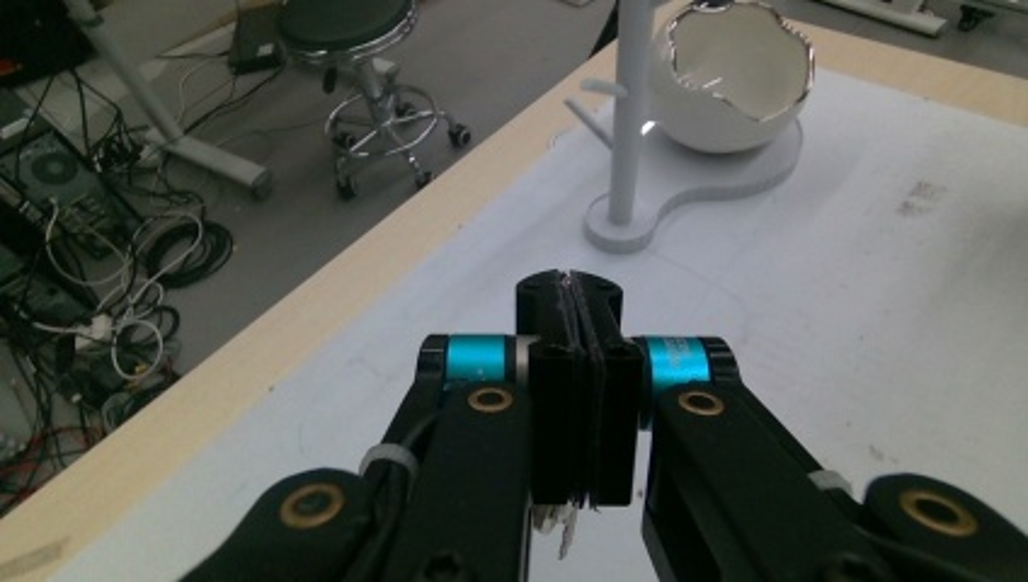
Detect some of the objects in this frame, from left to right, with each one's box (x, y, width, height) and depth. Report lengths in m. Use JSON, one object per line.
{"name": "black round stool", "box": [279, 0, 191, 199], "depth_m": 1.396}
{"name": "white mug tree stand", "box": [565, 0, 238, 252], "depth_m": 0.460}
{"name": "white ceramic bowl", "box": [650, 0, 165, 153], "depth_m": 0.481}

